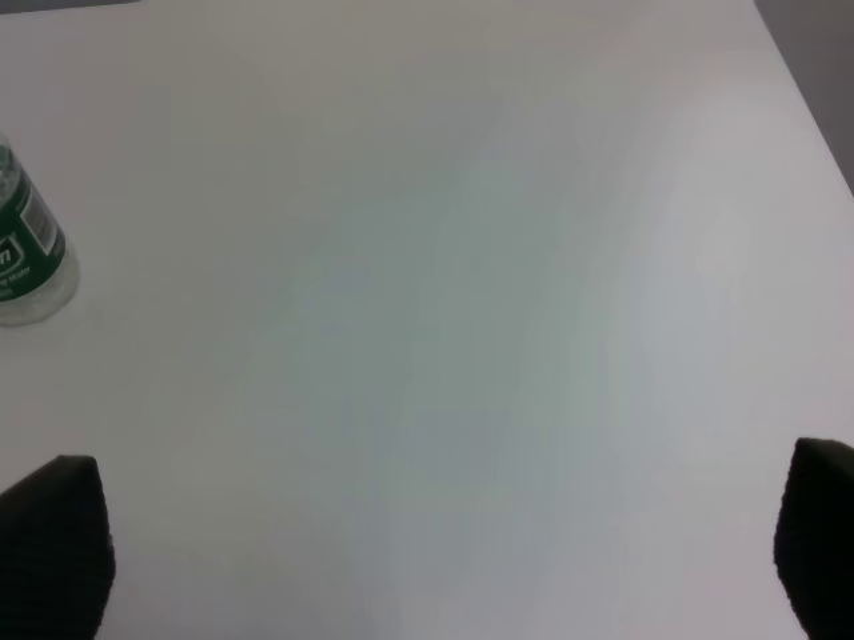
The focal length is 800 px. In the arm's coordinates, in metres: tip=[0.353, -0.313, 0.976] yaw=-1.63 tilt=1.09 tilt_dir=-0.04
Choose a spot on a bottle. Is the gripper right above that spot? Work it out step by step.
Bottle: pixel (27, 254)
Going straight down, the gripper lands: below the image
Offset right in the image ≈ -0.201 m
Offset up in the image ≈ 0.224 m
Image right, in the arm's axes = (cos(yaw), sin(yaw)) = (cos(-1.63), sin(-1.63)) = (-0.059, -0.998)
Image up, in the arm's axes = (-sin(yaw), cos(yaw)) = (0.998, -0.059)
Move = offset right × image right + offset up × image up = -0.201 × (-0.059, -0.998) + 0.224 × (0.998, -0.059) = (0.235, 0.187) m
Target = tip + move = (0.353, -0.313) + (0.235, 0.187) = (0.588, -0.126) m
Distance to move = √(0.235² + 0.187²) = 0.300 m
Lined up (within 0.02 m)? 0.300 ≥ 0.02, so no
